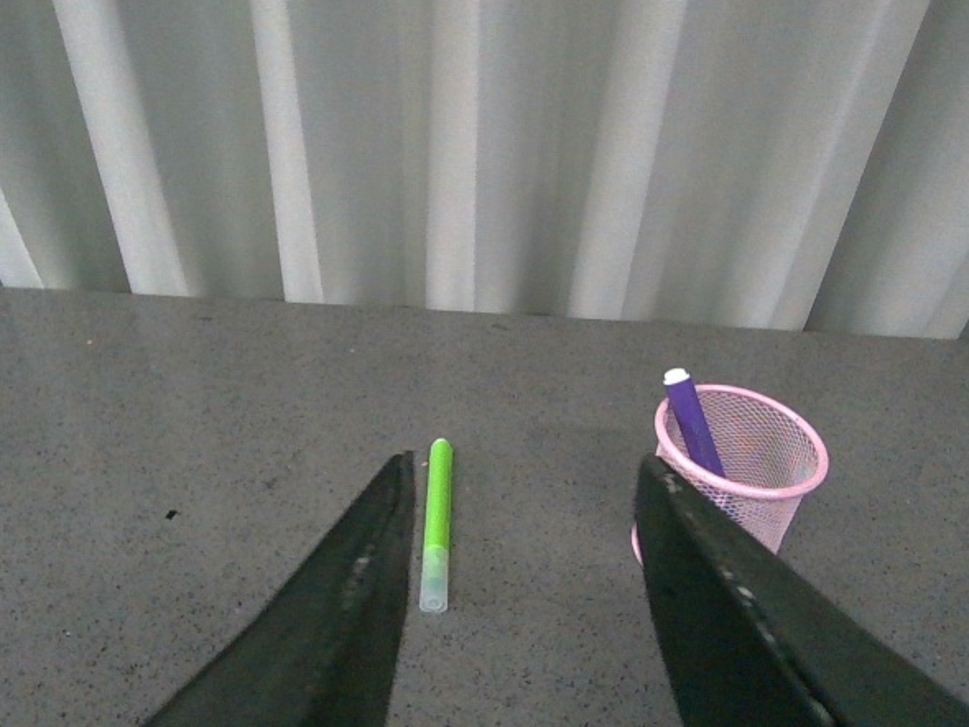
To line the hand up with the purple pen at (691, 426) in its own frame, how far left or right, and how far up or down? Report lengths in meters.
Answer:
Shift 0.12 meters right and 0.16 meters down.
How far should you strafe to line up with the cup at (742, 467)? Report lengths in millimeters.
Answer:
Roughly 170 millimeters right for the cup at (742, 467).
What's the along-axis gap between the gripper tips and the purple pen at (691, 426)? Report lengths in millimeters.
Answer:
The purple pen at (691, 426) is 217 millimeters ahead.
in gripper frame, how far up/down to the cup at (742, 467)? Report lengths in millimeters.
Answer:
It's 205 millimeters down in the gripper's frame.
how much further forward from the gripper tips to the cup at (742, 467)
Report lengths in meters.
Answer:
Around 0.24 meters forward.
